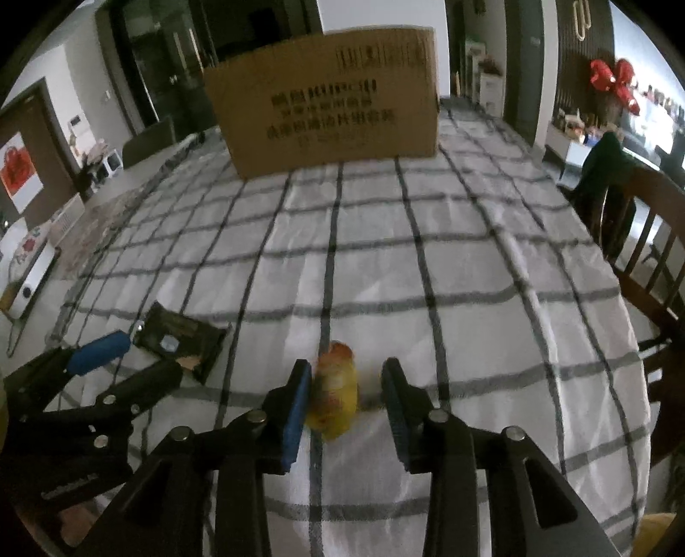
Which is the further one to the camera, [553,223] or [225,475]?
[553,223]

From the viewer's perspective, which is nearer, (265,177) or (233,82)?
(233,82)

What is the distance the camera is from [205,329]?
146 mm

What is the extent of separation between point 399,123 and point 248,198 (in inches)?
6.83

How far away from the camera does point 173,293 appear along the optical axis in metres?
0.184

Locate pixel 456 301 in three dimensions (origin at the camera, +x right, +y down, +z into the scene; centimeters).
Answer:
(6.3, 0.4, 14.3)

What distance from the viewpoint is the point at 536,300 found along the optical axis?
4.86 inches

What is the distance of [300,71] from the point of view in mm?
175

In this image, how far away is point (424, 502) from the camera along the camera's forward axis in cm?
8.4

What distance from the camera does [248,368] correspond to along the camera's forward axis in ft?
0.448

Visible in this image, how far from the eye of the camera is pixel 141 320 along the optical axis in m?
0.172

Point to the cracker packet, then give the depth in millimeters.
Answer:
(182, 339), 144 millimeters

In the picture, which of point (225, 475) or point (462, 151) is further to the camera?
point (462, 151)

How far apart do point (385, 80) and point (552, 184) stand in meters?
0.200

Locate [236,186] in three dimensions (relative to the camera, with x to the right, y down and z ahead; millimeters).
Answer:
(-131, -130, 277)

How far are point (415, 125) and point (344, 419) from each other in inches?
10.33

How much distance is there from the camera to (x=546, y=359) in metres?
0.106

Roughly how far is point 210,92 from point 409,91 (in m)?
0.196
